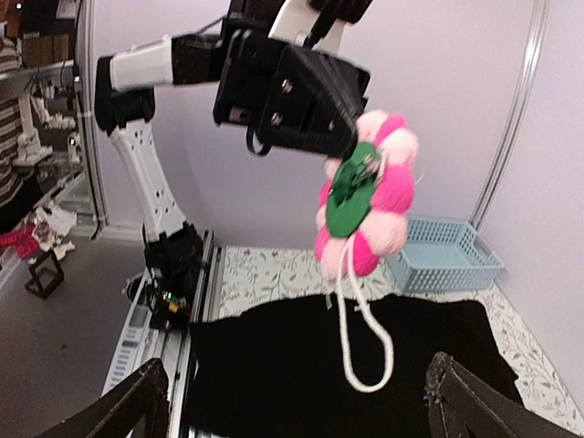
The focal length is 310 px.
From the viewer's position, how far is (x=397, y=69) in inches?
23.26

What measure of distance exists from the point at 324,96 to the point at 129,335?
0.506 meters

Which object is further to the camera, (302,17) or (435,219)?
(435,219)

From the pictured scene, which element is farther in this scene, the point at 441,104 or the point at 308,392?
the point at 441,104

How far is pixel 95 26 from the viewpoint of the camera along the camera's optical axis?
1.547 feet

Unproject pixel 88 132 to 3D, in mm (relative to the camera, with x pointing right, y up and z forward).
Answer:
(-455, 188, 570)

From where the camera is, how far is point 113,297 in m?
0.520

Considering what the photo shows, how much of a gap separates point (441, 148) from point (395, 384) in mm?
547

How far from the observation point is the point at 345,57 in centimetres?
57.2

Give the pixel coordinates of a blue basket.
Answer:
(443, 253)

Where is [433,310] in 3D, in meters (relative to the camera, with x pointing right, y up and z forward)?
(0.301, -0.199, 0.601)

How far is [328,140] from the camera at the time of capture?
145 mm

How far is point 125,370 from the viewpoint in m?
0.400

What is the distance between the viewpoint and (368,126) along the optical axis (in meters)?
0.125

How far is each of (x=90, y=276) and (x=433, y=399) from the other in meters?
0.666

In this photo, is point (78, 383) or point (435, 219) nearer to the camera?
point (78, 383)

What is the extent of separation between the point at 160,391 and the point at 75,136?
117.5 cm

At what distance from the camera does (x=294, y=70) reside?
0.519 ft
